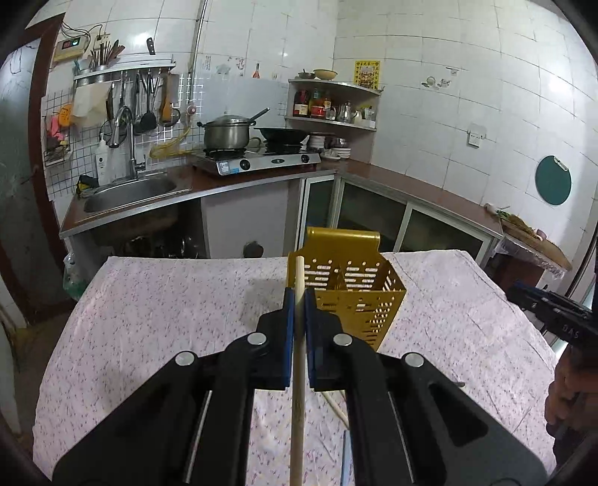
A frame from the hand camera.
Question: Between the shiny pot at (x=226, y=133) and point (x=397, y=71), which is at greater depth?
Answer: The more distant is point (x=397, y=71).

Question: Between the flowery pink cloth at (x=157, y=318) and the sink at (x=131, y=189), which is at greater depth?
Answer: The more distant is the sink.

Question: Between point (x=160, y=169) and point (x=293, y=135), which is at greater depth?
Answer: The more distant is point (x=293, y=135).

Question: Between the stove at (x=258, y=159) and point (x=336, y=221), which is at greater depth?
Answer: The more distant is point (x=336, y=221).

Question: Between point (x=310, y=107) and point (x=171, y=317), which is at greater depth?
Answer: The more distant is point (x=310, y=107).

